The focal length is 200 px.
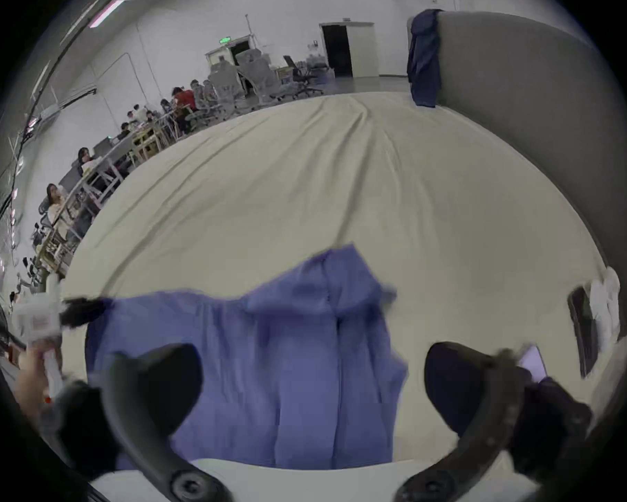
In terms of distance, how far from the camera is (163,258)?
0.30 m

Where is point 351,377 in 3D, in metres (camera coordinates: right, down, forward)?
(0.035, 0.117, 0.156)

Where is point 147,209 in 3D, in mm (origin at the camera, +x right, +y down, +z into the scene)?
(-503, -124, 445)

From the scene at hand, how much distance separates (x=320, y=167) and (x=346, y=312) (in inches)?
11.41

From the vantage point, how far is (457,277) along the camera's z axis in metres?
0.19

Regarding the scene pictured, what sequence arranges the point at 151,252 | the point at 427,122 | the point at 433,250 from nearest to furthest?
the point at 433,250
the point at 151,252
the point at 427,122

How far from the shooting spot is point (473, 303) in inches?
6.72

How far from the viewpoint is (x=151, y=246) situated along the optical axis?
1.096 ft

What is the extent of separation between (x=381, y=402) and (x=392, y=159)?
0.40 meters

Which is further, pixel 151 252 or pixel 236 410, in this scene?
pixel 151 252

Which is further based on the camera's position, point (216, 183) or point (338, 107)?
point (338, 107)

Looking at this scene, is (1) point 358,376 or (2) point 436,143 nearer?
(1) point 358,376

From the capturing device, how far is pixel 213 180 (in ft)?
1.42

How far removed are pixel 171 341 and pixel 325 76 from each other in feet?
20.22

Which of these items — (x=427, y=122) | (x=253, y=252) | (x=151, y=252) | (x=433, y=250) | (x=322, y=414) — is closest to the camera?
(x=322, y=414)

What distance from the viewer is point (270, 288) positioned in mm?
217

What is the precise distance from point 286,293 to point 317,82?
6039 millimetres

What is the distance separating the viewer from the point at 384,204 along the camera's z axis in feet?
0.92

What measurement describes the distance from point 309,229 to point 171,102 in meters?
5.32

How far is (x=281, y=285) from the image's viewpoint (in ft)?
0.70

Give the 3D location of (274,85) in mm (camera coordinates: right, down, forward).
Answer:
(-533, -2219, 1999)

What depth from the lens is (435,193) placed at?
279 millimetres

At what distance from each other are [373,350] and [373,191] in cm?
23.9
